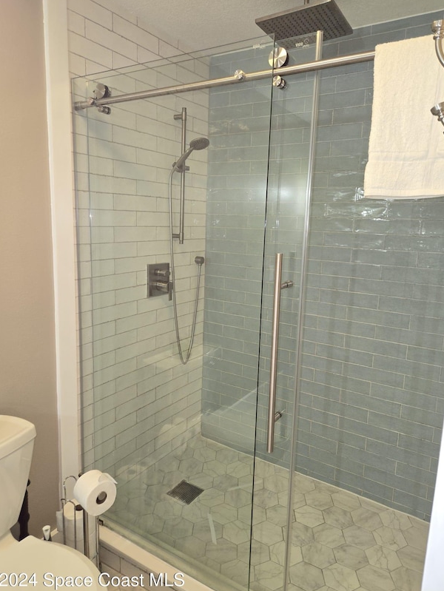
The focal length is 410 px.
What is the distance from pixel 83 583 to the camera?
1.33m

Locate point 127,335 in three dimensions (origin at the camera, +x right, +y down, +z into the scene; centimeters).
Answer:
(-47, 20, 202)

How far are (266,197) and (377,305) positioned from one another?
3.43 feet

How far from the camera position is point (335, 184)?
222 centimetres

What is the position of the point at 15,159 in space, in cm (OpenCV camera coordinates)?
(-82, -54, 162)

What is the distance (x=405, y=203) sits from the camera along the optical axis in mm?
2050

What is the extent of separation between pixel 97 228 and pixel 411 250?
1.58 metres

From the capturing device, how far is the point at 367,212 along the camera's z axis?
7.07 feet

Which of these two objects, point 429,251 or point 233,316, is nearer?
point 233,316

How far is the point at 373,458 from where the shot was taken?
2.31 meters

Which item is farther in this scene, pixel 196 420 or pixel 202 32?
pixel 202 32

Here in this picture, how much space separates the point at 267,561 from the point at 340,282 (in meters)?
1.41

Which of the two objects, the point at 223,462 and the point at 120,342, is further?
the point at 120,342

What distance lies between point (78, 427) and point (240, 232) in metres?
1.27

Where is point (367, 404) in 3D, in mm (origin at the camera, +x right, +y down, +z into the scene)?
(820, 613, 2301)

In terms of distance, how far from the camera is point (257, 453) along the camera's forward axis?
5.31 feet

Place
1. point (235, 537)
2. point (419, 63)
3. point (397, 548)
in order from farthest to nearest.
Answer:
1. point (397, 548)
2. point (235, 537)
3. point (419, 63)

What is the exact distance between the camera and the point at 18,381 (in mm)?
1743

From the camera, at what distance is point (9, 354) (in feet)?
5.55

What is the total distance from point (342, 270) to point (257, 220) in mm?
913

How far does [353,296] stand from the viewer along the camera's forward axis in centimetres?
228

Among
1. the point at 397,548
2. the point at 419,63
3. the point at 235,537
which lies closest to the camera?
the point at 419,63

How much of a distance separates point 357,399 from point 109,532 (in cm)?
147
